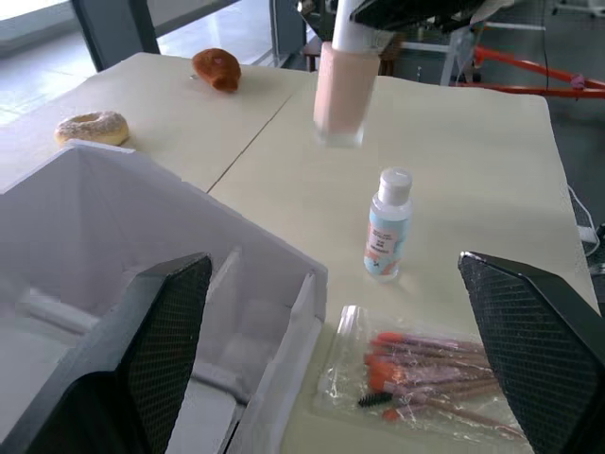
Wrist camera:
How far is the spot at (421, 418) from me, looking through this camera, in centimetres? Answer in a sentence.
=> The distance from the camera to the spot at (421, 418) is 24.1 centimetres.
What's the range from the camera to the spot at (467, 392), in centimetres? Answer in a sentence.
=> The spot at (467, 392) lies at roughly 25.1 centimetres from the camera.
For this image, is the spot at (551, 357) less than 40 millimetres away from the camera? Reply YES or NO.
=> NO
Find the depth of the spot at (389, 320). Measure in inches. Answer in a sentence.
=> The spot at (389, 320) is at a depth of 11.7 inches.
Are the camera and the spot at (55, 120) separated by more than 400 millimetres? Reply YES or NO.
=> YES
